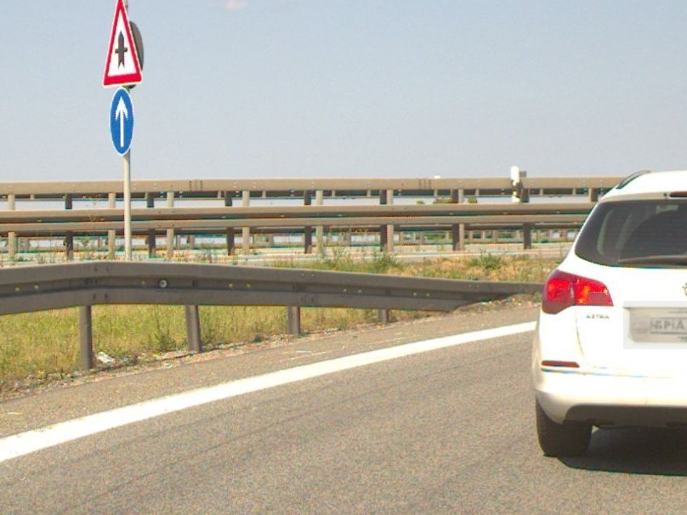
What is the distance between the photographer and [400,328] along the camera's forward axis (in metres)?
23.3

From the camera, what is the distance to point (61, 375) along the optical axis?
18436 mm

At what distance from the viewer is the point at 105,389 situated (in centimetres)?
1736

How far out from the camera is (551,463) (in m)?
14.2

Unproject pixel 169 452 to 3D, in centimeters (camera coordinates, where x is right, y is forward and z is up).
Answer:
(-84, 1412, -94)

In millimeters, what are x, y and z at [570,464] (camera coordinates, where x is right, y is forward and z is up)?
(1088, 14021, -981)

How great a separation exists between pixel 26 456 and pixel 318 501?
1983mm

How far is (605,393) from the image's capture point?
13.5 meters

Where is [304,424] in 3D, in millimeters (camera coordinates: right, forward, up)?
(-212, 15773, -897)

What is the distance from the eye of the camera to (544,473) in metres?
13.8

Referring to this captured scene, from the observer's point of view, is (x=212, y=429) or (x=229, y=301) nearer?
(x=212, y=429)

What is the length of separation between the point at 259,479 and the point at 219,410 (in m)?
2.88

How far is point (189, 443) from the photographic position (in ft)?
48.1

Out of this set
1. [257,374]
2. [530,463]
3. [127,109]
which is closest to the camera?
[530,463]

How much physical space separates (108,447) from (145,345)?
7.16m

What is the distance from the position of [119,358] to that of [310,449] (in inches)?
221

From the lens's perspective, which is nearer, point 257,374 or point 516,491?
point 516,491

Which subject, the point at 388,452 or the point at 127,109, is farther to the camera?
the point at 127,109

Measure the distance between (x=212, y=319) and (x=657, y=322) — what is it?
29.3 ft

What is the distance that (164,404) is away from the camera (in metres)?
16.5

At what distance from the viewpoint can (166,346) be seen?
857 inches

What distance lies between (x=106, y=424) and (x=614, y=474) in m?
2.94

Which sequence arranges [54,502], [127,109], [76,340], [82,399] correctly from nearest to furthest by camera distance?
[54,502] → [82,399] → [76,340] → [127,109]
